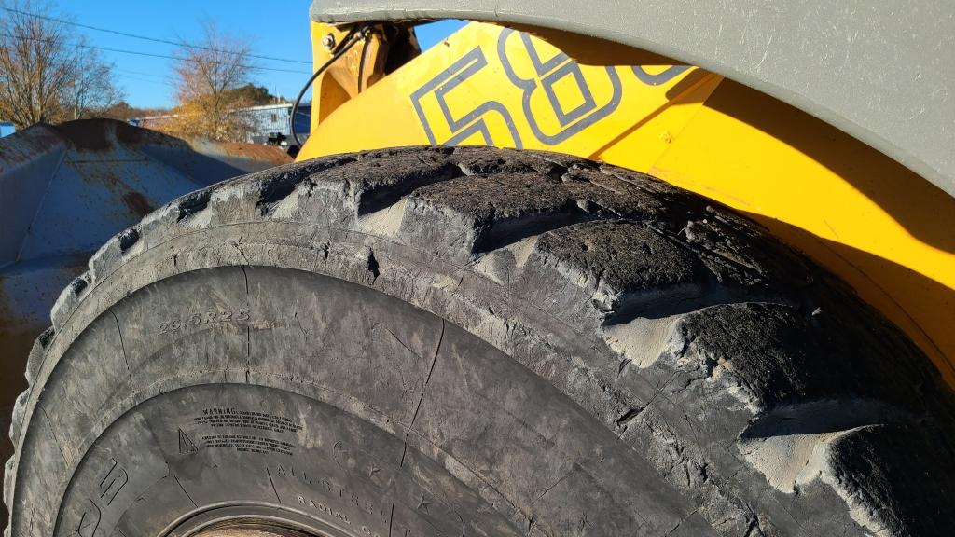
### What's the straight distance from the number 5 decal @ (468, 118) over to the black rubber hose @ (322, 70), in centimeters?
84cm

### Given the number 5 decal @ (468, 118) and the black rubber hose @ (322, 70), return the one farther from the camera.
the black rubber hose

